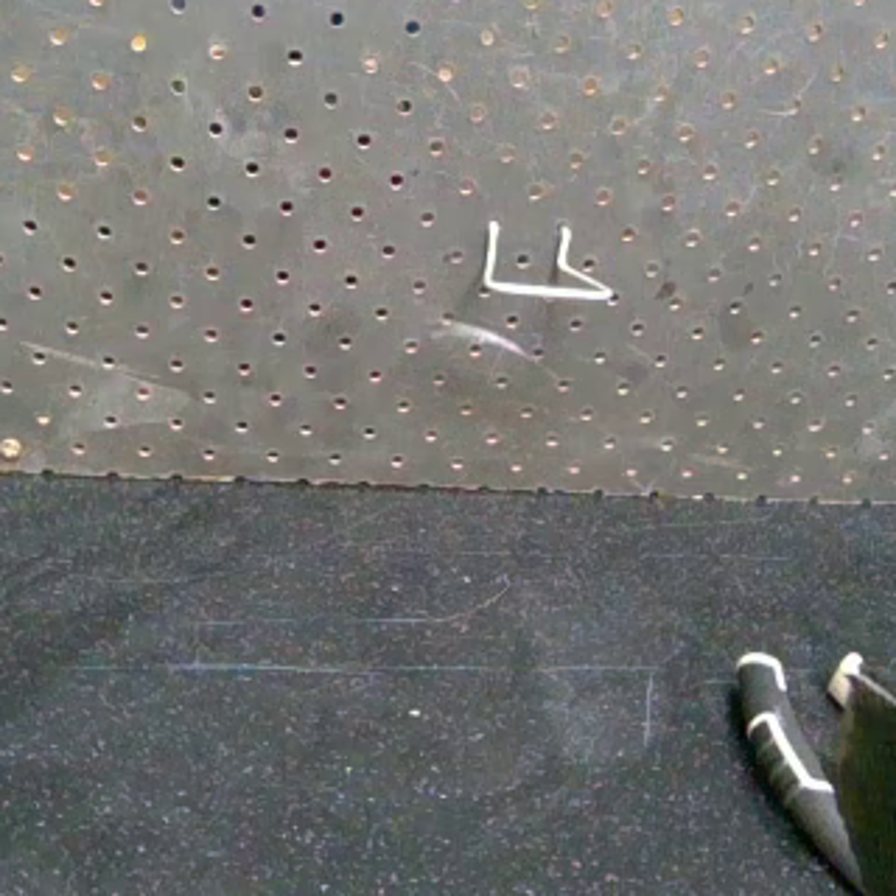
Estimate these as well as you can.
[request] how much do we translate the arm in the plane at right angles to the fingers to target the perforated board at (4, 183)
A. right: 14.4 centimetres, then up: 0.1 centimetres
B. left: 14.4 centimetres, then up: 0.1 centimetres
[reply] B.
[request] How far does the arm still need to advance before the fingertips are even with the perforated board?
A. 33.3 centimetres
B. 16.9 centimetres
C. 23.7 centimetres
D. 46.7 centimetres
[reply] C.
